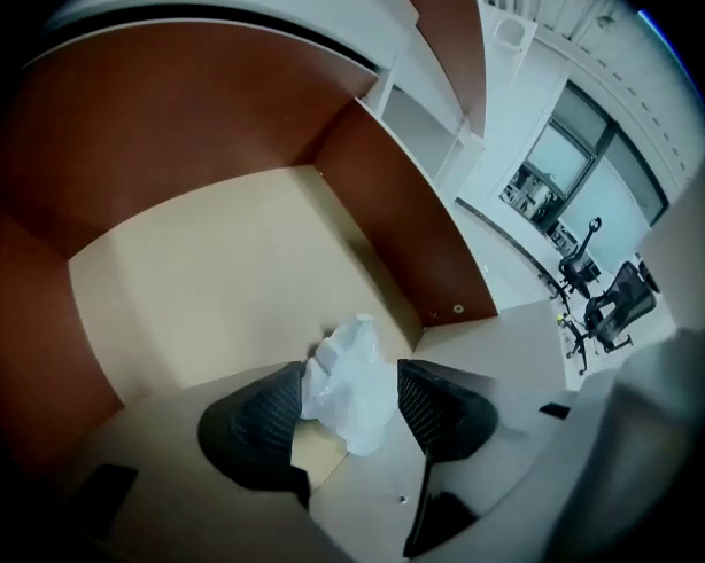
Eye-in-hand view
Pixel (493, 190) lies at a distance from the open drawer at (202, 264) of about 3087 mm.
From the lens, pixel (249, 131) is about 102 mm away.
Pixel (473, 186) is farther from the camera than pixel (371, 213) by 1849 mm.
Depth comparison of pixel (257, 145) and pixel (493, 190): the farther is pixel (493, 190).
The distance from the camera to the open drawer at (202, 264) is 114 mm.
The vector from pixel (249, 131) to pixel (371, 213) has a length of 147 mm.
